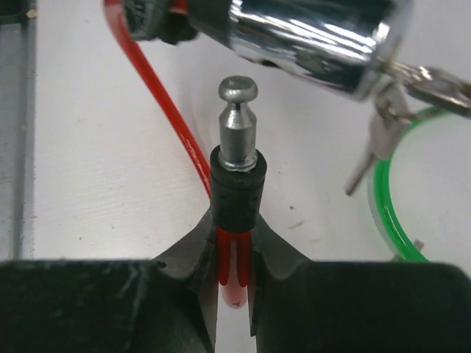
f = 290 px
Question: The key at (388,126) - right of the hand or not?
Answer: Yes

Question: Tell me the distance between the camera and the key at (388,126). Use cm. Leave out the unit.
Answer: 8.1

